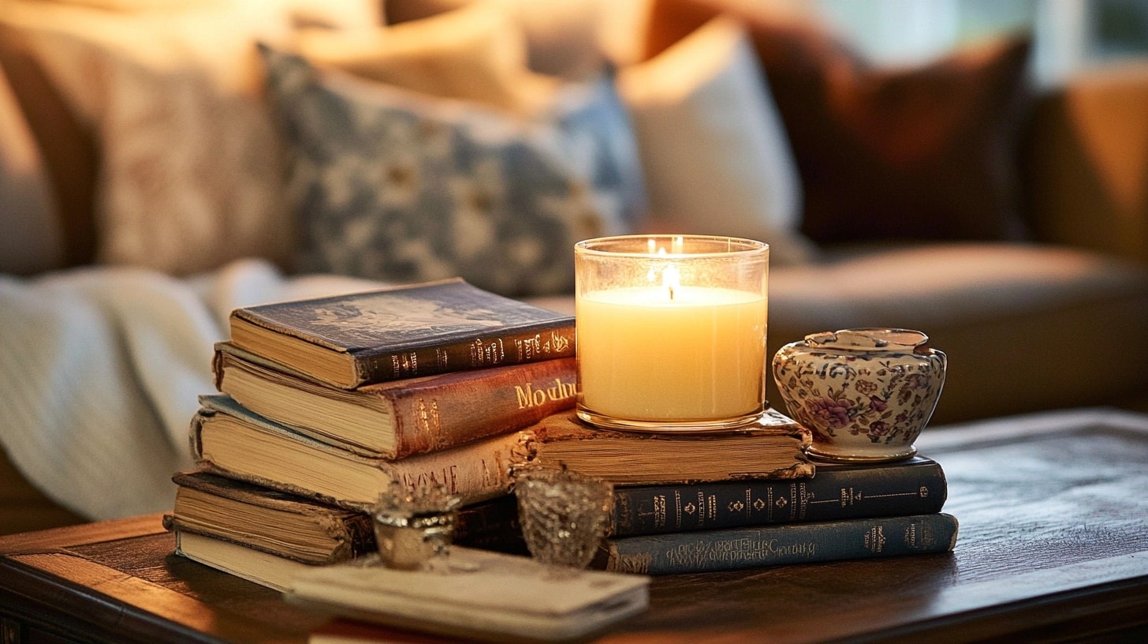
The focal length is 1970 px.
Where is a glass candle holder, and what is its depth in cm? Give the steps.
Location: (671, 331)
Opposite edges: (657, 234), (684, 430)
Size in the image = sqrt((684 - 657)^2 + (430 - 234)^2) = 198 px
Physical size ≈ 11.1 cm
Distance = focal length * physical size / size in the image = 1970 * 11.1 / 198 = 110.4 cm
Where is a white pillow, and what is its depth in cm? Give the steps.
Location: (714, 143)
Opposite edges: (672, 46), (774, 262)
Size in the image = sqrt((774 - 672)^2 + (262 - 46)^2) = 239 px
Physical size ≈ 28.0 cm
Distance = focal length * physical size / size in the image = 1970 * 28.0 / 239 = 230.8 cm
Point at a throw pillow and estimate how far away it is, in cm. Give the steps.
Location: (451, 178)
Opposite edges: (296, 154), (641, 203)
Size in the image = sqrt((641 - 296)^2 + (203 - 154)^2) = 348 px
Physical size ≈ 35.3 cm
Distance = focal length * physical size / size in the image = 1970 * 35.3 / 348 = 199.8 cm
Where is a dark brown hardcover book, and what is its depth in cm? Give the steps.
Location: (400, 402)
Opposite edges: (217, 387), (572, 405)
Size in the image = sqrt((572 - 217)^2 + (405 - 387)^2) = 355 px
Physical size ≈ 19.7 cm
Distance = focal length * physical size / size in the image = 1970 * 19.7 / 355 = 109.3 cm
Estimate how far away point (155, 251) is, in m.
1.975
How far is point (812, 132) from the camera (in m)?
2.513
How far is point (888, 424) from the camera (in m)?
1.135
